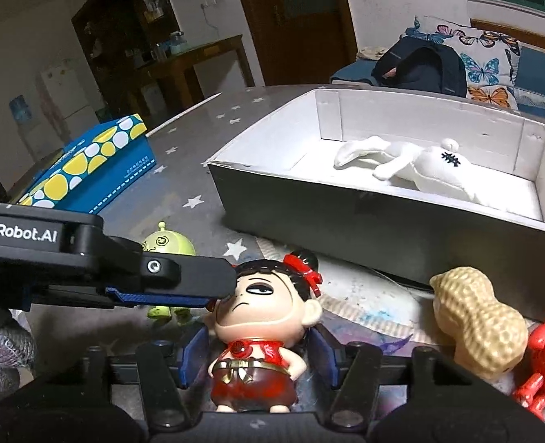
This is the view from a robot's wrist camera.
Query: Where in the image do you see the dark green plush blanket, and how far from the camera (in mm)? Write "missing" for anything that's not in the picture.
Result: missing
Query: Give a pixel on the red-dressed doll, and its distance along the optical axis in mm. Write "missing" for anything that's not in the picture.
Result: [258, 332], 124 millimeters
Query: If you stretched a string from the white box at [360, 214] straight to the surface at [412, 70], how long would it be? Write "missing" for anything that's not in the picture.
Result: ~1212 millimeters.
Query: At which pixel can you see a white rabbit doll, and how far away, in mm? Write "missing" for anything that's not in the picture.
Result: [417, 167], 220 millimeters
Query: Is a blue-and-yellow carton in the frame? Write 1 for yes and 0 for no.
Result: 1
